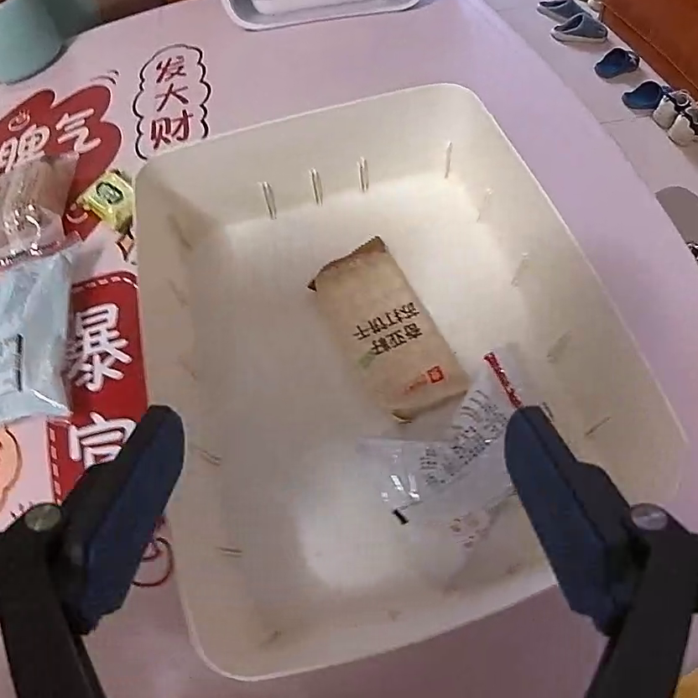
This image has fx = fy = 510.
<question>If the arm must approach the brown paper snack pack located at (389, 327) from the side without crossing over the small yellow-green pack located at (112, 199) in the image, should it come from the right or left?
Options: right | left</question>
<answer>right</answer>
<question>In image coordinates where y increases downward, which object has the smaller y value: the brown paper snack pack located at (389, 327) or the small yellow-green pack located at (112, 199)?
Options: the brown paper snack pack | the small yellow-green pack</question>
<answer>the small yellow-green pack</answer>
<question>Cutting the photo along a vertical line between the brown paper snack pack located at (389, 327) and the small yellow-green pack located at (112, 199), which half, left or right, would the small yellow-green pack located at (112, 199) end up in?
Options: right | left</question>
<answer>left</answer>
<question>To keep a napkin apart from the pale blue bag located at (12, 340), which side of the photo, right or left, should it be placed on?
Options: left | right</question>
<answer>right</answer>
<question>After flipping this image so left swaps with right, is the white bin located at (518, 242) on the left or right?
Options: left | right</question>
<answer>left</answer>
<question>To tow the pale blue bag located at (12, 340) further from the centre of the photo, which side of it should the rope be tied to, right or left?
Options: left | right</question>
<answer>left</answer>
